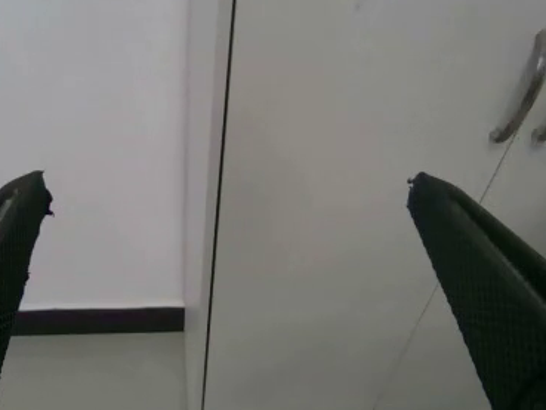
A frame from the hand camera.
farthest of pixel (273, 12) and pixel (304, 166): Pixel (304, 166)
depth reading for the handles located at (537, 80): 33.8 centimeters
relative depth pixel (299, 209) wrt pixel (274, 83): 7.3 centimeters
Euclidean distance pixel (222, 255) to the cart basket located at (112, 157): Not visible
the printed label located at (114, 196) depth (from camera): Not in view
